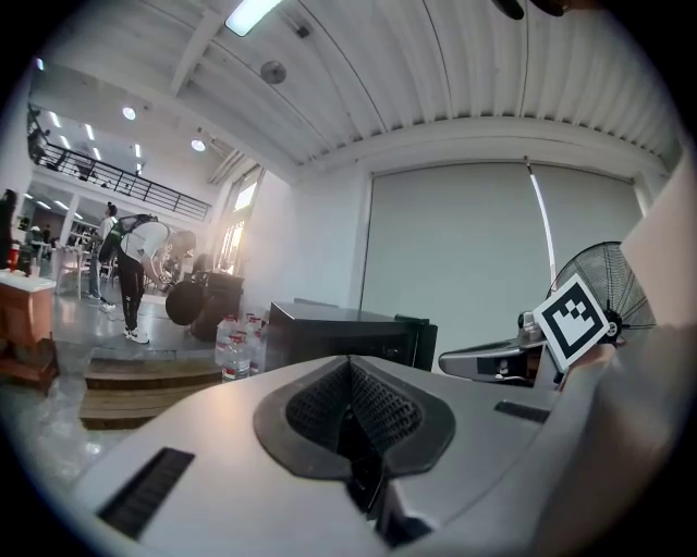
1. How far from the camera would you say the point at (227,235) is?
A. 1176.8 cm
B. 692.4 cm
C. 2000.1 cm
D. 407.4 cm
D.
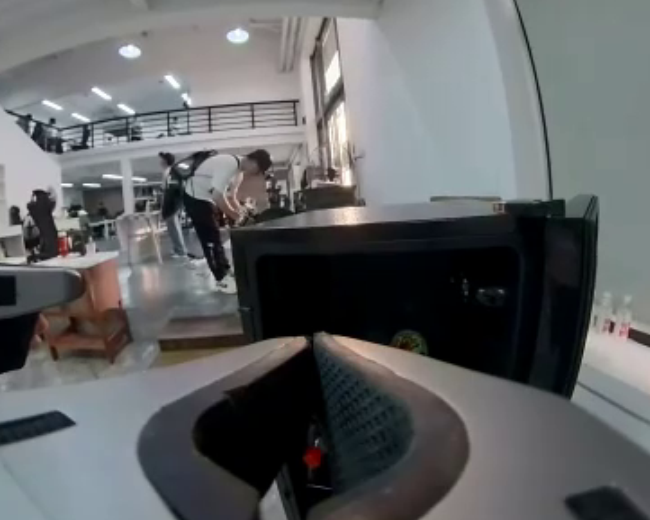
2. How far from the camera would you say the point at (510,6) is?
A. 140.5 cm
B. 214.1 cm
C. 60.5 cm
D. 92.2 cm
D.
